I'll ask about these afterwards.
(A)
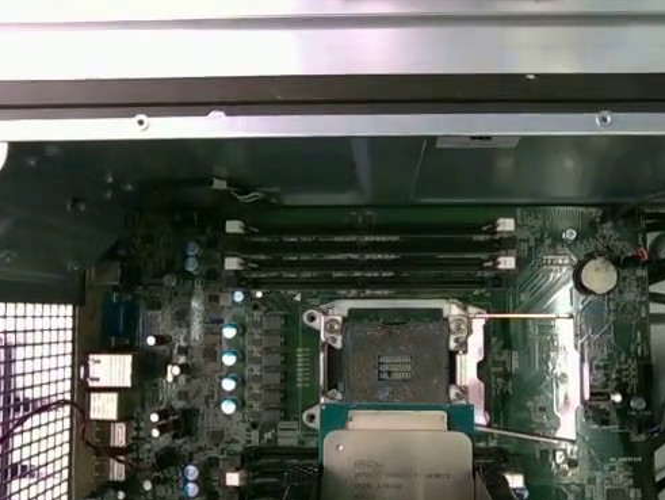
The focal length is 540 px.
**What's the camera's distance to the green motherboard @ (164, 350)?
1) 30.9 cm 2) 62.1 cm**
1

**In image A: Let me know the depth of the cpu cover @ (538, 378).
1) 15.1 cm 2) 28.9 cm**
2

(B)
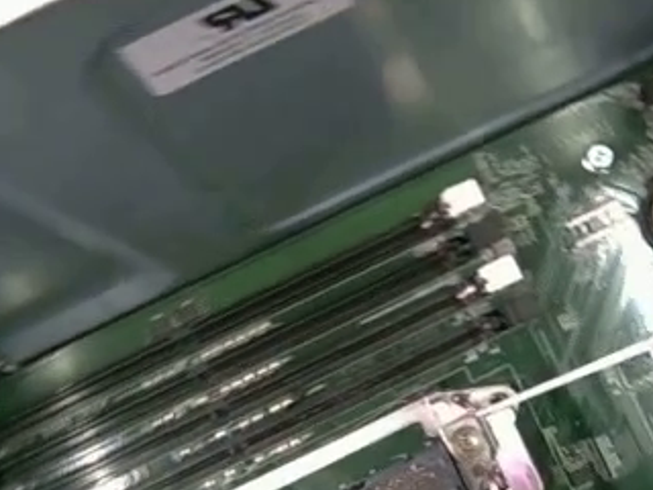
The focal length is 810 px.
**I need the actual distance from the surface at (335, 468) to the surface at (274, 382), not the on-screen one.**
2.7 cm.

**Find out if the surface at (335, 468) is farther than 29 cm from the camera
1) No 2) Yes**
1

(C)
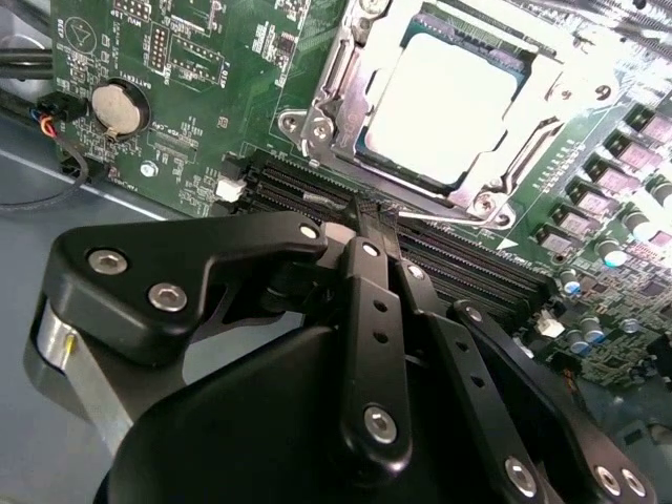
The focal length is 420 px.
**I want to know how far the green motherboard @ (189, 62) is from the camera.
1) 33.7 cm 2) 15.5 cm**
2

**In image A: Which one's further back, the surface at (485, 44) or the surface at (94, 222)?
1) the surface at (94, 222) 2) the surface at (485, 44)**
2

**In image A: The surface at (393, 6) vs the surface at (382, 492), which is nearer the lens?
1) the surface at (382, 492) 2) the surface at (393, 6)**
1

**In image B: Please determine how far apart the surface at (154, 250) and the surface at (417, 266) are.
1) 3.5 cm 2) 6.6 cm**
2

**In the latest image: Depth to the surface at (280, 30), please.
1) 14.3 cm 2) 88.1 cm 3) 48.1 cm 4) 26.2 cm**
1

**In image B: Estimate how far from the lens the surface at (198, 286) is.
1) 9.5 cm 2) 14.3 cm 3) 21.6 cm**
3

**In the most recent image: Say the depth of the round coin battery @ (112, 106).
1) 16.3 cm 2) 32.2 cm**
1

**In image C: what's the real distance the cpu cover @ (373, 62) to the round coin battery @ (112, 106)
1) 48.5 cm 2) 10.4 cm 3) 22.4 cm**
2

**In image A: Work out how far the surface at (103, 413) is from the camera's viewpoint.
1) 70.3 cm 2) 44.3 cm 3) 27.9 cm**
3

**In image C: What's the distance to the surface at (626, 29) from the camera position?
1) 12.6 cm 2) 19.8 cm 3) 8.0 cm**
1

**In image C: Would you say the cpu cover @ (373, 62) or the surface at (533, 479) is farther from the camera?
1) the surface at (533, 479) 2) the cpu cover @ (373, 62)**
2

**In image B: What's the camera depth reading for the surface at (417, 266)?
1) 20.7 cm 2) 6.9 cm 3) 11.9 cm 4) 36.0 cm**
1

